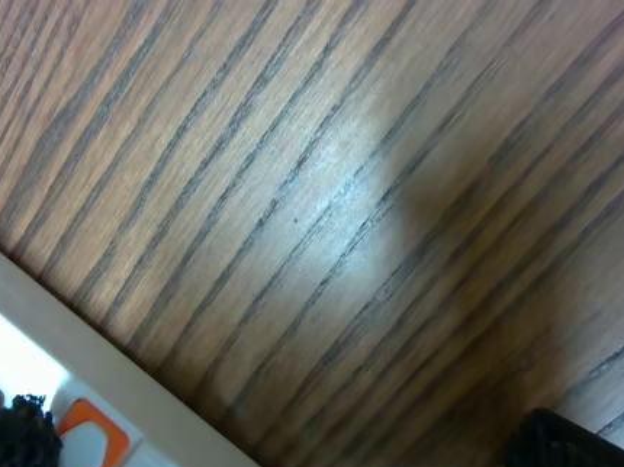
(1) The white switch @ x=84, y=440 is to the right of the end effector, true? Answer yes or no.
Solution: no
